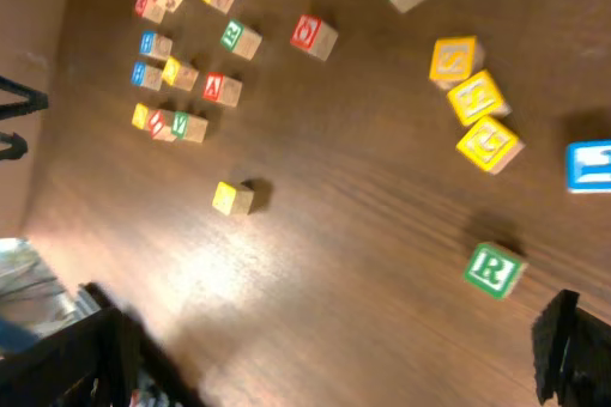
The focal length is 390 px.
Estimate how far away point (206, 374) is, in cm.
48.6
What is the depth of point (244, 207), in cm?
45.2
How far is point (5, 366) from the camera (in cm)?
6.1
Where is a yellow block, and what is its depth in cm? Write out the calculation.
Position in the image: (477, 101)
Edge pixels: (466, 80), (485, 115)
Apparent size = √((485 − 466)² + (115 − 80)²) = 40 px
Physical size ≈ 3.0 cm
Depth = focal length × physical size / apparent size = 390 × 3.0 / 40 = 29.2 cm
